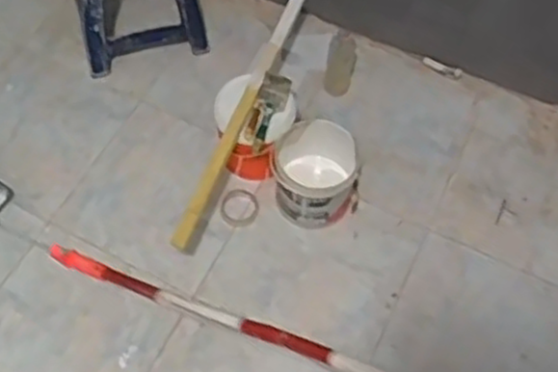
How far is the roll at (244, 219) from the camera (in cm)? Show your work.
Endpoints: (219, 207), (259, 207)
Real size ≈ 9.3 cm
Size in pixels = 259 − 219 = 40 px
Focal length ≈ 750 px
Depth = focal length × real size ÷ size in pixels = 750 × 9.3 ÷ 40 = 174.4 cm
